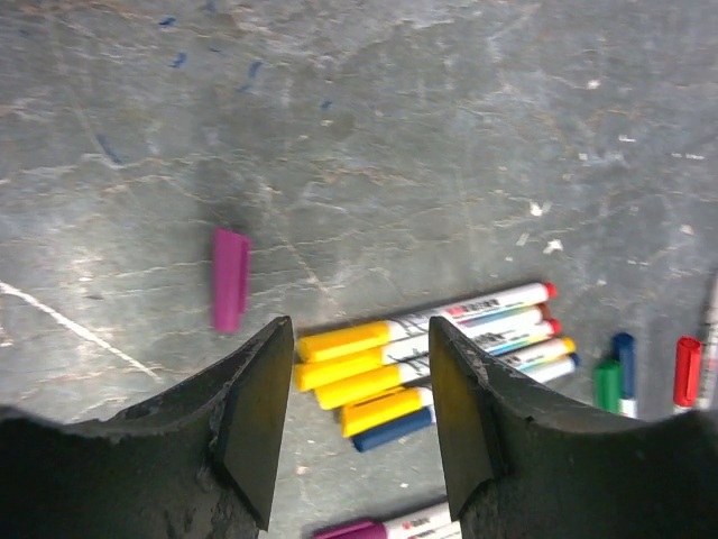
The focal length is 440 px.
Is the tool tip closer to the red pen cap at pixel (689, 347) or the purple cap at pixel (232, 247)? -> the purple cap
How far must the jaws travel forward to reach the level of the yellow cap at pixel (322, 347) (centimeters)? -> 1.6 cm
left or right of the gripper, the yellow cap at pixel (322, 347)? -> left
